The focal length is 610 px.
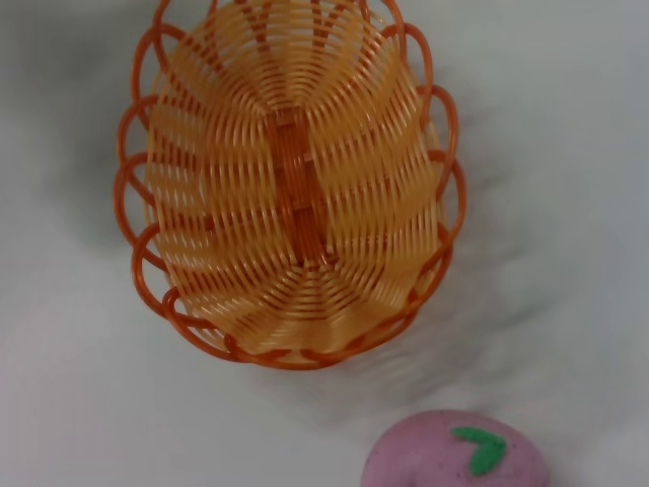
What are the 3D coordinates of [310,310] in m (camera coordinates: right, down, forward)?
(-0.008, 0.025, 0.233)

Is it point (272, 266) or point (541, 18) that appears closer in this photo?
point (272, 266)

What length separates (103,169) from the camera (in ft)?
0.93

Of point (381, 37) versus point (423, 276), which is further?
point (381, 37)

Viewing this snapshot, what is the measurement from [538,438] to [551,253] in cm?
7.0

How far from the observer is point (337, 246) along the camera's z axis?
24.6 cm

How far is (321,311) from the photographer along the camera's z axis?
0.23 m

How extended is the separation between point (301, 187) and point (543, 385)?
0.12 meters

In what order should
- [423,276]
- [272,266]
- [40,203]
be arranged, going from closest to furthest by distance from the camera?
[423,276], [272,266], [40,203]

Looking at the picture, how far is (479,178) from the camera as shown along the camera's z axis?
0.26m

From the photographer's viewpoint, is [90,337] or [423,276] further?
[90,337]

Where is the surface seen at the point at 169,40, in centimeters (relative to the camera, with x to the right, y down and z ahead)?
(-7.0, -8.9, 26.9)

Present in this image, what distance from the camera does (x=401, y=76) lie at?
247 millimetres

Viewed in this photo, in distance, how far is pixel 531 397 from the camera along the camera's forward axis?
22.1 cm

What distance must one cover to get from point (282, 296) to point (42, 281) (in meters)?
0.11

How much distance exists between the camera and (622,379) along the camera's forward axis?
219mm

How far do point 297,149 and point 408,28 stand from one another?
0.07 m

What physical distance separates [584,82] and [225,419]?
20.5 centimetres

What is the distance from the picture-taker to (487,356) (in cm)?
22.9

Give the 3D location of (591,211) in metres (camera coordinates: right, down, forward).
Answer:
(0.103, -0.013, 0.245)

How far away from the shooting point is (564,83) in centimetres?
26.9

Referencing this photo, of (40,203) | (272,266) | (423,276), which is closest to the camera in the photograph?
(423,276)

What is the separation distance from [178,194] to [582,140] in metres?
0.17
